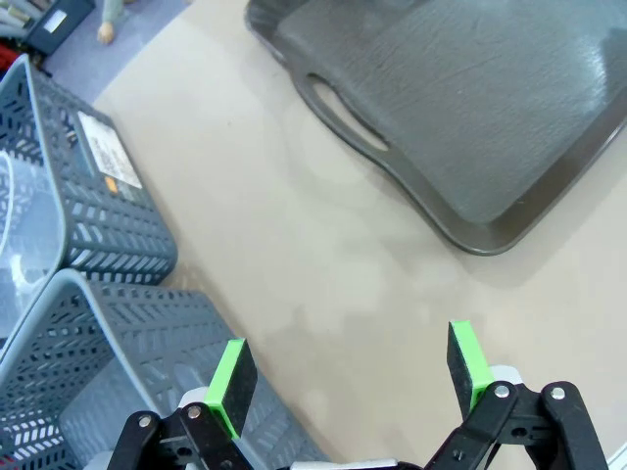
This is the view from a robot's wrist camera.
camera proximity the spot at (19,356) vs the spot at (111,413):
spot at (19,356)
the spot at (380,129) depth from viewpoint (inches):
9.7
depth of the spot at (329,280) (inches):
9.9
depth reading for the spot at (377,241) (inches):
9.7
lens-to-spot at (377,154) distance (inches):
8.7
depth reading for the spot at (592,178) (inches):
8.2
